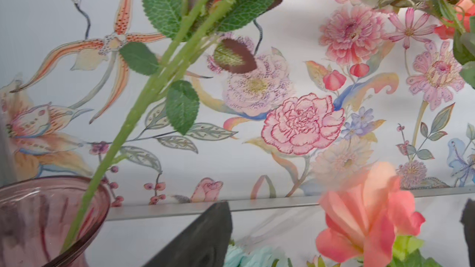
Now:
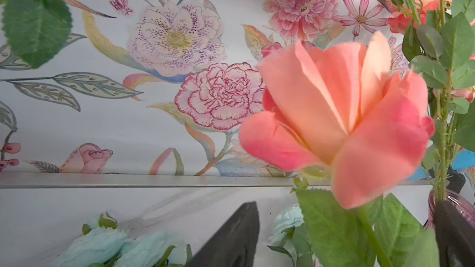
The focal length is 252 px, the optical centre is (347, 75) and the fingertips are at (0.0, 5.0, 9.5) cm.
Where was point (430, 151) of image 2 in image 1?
out of view
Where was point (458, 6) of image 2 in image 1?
out of view
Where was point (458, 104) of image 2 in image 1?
out of view
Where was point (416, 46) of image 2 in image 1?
[466, 52]
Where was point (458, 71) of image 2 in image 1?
out of view
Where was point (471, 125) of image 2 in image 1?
out of view
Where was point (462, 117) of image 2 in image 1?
out of view
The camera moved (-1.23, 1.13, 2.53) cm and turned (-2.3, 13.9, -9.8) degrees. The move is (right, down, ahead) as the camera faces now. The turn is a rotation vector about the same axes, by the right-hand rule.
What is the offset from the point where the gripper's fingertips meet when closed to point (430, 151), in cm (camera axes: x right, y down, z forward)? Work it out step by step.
Same point in image 1: out of view, so can't triangulate
Depth by eye ≈ 31.1 cm
Right of the camera ≈ 10.2 cm
Down from the camera ≈ 8.9 cm
From the fingertips = (right, down, depth) - fingertips = (10.2, 8.9, 31.1) - (0.0, 5.0, 9.5) = (10.2, 3.9, 21.6) cm
Between the fingers? no
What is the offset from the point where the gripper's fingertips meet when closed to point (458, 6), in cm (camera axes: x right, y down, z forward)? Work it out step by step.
Same point in image 1: out of view, so can't triangulate
Depth by eye ≈ 24.7 cm
Right of the camera ≈ 10.9 cm
Down from the camera ≈ -6.4 cm
From the fingertips = (right, down, depth) - fingertips = (10.9, -6.4, 24.7) - (0.0, 5.0, 9.5) = (10.9, -11.4, 15.2) cm
Between the fingers? no
